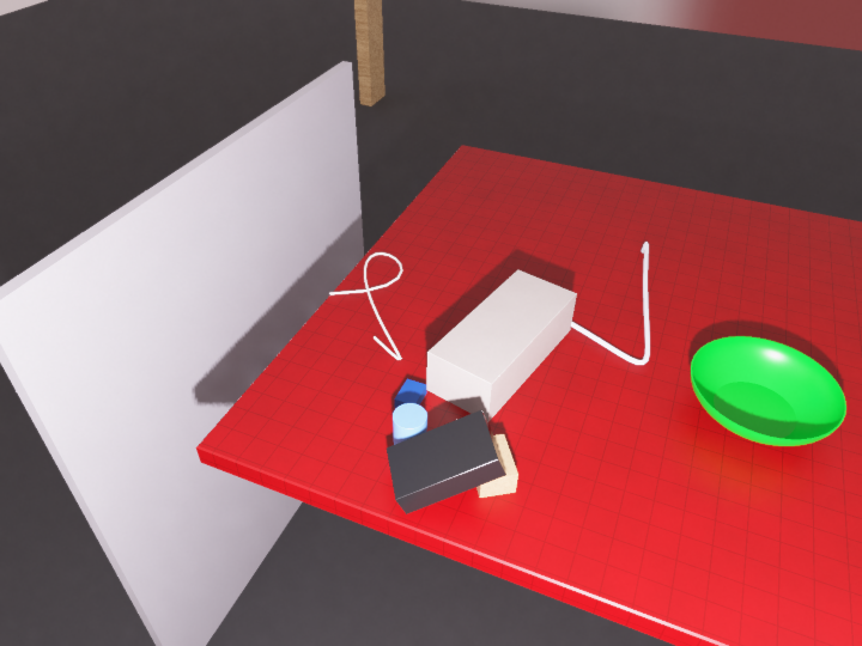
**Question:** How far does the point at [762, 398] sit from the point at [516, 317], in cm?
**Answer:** 30.9

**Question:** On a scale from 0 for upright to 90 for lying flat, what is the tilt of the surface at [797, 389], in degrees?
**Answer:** 50

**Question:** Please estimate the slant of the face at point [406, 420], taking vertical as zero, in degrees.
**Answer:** 89

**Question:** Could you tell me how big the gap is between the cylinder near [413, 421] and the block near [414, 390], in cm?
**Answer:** 2.3

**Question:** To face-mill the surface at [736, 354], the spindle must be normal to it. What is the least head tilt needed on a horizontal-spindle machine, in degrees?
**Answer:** 39

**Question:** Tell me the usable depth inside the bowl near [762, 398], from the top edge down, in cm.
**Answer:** 4.2

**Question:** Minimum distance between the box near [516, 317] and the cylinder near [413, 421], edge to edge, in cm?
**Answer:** 5.7

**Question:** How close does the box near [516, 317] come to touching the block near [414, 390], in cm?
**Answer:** 0.4

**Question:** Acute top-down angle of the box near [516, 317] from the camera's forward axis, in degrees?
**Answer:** 36

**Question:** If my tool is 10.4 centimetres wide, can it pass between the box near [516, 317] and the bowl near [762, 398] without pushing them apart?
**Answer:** yes

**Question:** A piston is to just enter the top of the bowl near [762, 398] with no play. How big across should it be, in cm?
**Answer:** 16.3

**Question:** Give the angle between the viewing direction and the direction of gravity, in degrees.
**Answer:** 50

